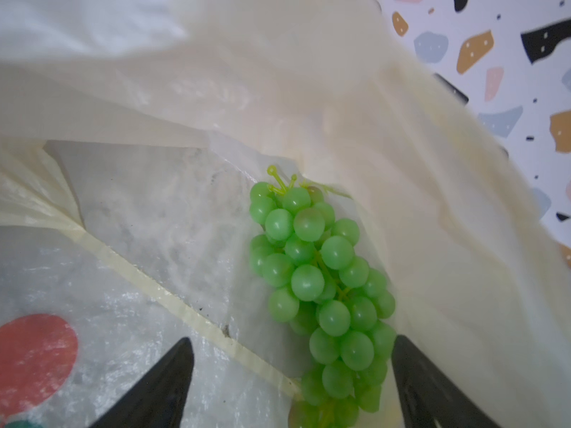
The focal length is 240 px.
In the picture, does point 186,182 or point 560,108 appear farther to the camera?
point 560,108

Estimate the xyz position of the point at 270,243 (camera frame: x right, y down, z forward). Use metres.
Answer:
(-0.009, 0.017, 0.155)

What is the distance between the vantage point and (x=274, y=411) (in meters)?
0.153

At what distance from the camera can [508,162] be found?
280 mm

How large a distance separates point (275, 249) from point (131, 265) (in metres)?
0.094

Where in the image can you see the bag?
(438, 222)

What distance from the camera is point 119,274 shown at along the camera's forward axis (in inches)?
6.12

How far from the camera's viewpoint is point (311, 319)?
14.8cm

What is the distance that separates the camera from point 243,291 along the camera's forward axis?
169 mm

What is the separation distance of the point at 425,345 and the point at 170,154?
0.768 feet

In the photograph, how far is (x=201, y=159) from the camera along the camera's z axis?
190mm

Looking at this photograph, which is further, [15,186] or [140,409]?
[15,186]

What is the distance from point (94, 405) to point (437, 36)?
1.378 feet

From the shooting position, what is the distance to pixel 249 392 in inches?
6.03

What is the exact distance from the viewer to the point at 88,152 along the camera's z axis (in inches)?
6.76

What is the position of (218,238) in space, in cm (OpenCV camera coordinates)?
(-4.8, 1.6, 17.6)

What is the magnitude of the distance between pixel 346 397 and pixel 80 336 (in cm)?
15.7

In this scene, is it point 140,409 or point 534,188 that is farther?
point 534,188
